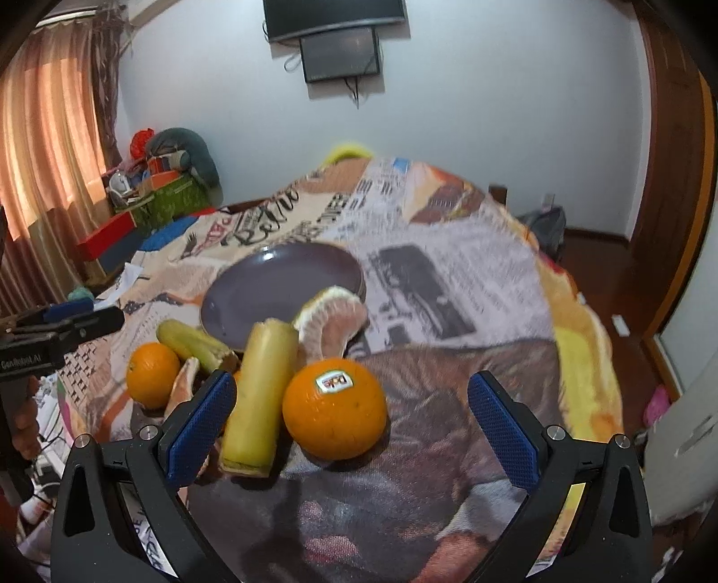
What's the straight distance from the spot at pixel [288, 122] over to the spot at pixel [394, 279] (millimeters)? 1468 mm
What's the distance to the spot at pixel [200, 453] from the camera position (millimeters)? 73 mm
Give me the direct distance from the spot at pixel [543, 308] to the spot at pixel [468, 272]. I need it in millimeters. 106 mm
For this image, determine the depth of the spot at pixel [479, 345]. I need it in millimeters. 242 mm
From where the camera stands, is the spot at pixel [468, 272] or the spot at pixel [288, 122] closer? the spot at pixel [468, 272]
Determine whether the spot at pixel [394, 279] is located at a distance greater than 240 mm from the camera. yes
